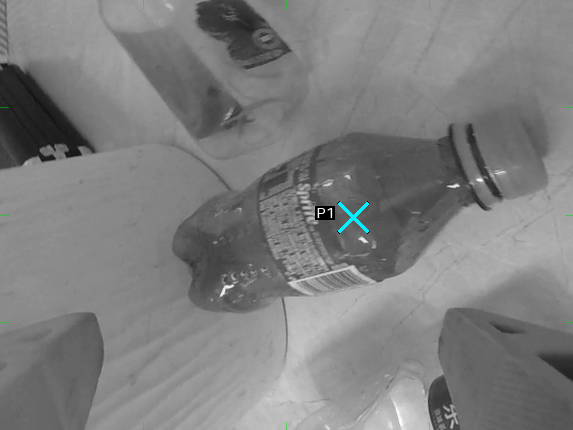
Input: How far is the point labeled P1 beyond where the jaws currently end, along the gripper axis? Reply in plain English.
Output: Along where the gripper points, the separation between its tips and the point labeled P1 is 59 mm.
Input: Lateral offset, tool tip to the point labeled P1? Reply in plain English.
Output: The side offset from the fingertips to the point labeled P1 works out to 30 mm right.
